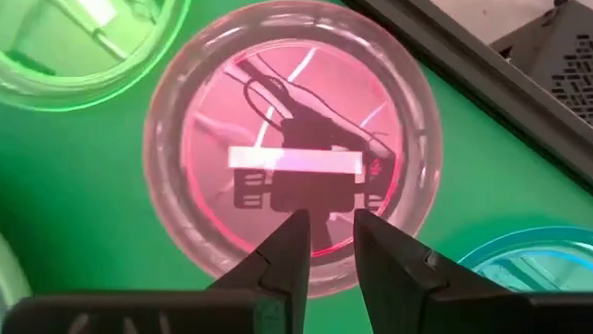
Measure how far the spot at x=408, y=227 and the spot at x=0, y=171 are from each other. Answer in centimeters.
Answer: Best guess: 23.8 cm.
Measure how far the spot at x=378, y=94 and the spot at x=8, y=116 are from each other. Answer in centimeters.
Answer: Best guess: 21.1 cm.
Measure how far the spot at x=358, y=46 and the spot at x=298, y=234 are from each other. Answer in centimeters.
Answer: Best guess: 12.8 cm.
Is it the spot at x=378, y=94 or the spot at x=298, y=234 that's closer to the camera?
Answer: The spot at x=298, y=234 is closer to the camera.
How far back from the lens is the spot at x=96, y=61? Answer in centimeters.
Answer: Estimated at 18.5 cm.
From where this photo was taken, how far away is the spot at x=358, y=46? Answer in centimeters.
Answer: About 17.7 cm.
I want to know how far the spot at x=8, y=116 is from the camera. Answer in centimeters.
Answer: Maybe 18.9 cm.
